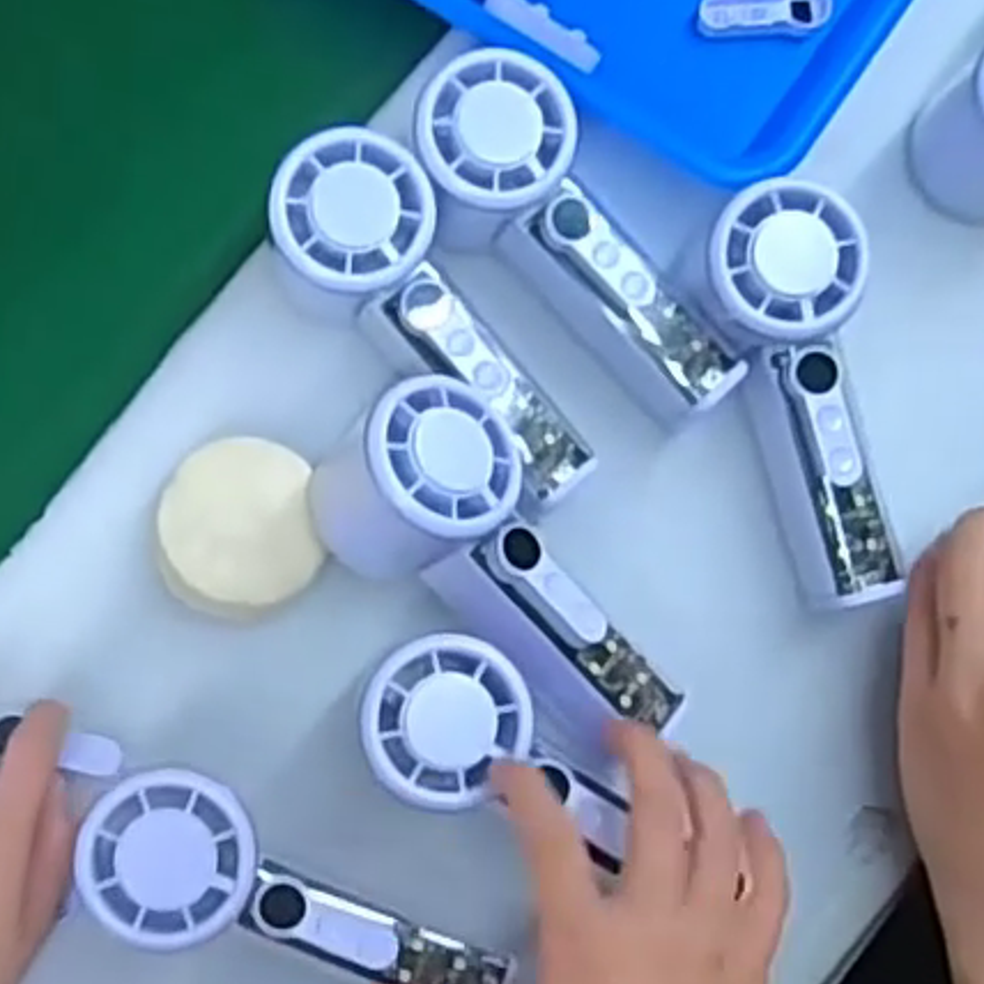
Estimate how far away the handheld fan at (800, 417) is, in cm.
49.8
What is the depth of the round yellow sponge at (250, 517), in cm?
49.5
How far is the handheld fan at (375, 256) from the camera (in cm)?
48.9
